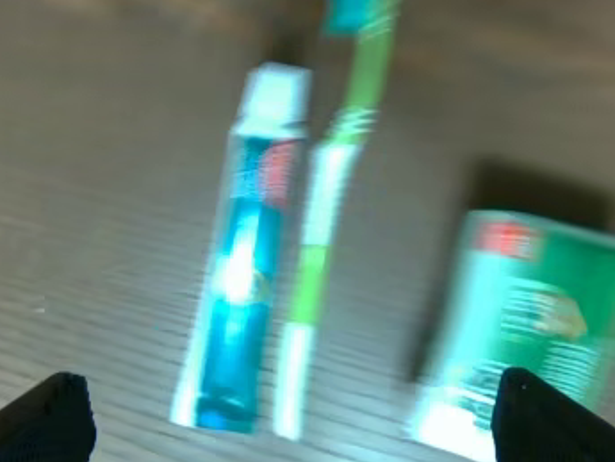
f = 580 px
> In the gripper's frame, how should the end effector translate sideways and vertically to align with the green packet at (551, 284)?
The gripper should go 8.7 centimetres to the right and 3.3 centimetres down.
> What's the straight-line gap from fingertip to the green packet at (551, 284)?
The green packet at (551, 284) is 12.3 centimetres away.
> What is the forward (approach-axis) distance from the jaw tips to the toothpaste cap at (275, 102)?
Roughly 11.3 centimetres.
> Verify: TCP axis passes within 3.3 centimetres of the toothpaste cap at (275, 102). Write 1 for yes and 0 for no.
1
